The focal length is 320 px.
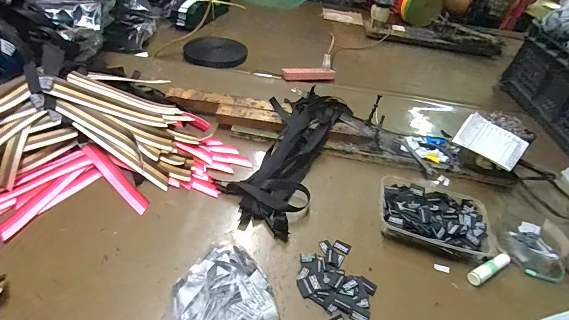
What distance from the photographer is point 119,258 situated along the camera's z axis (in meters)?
0.43

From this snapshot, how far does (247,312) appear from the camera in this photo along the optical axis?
33.2 centimetres

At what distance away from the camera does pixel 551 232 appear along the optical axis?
1.728ft

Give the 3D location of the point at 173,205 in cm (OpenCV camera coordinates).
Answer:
(-17.6, 7.2, 51.1)

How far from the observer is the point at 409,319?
0.42 meters

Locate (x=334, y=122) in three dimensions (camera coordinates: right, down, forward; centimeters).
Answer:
(10.1, -7.6, 65.3)

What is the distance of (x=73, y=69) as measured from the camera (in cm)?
55.4

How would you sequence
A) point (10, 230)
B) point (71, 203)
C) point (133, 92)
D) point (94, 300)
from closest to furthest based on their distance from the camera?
1. point (94, 300)
2. point (10, 230)
3. point (71, 203)
4. point (133, 92)

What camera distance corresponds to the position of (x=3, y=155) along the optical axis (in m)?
0.47

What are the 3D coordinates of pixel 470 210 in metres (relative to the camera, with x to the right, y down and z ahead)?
(0.306, 0.083, 0.533)

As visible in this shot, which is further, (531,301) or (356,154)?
(356,154)

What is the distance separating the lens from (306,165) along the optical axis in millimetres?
605

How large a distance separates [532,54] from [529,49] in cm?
2.4

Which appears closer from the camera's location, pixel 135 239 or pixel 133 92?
pixel 135 239

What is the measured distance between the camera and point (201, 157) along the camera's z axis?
0.58 metres

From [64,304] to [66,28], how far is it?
1.615ft

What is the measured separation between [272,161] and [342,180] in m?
0.13

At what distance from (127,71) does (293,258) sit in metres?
0.62

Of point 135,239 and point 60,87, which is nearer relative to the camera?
point 135,239

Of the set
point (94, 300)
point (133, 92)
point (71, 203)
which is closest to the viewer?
point (94, 300)

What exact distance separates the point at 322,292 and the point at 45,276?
0.35m

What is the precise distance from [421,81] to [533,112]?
52.6cm

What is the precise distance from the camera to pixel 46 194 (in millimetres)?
488
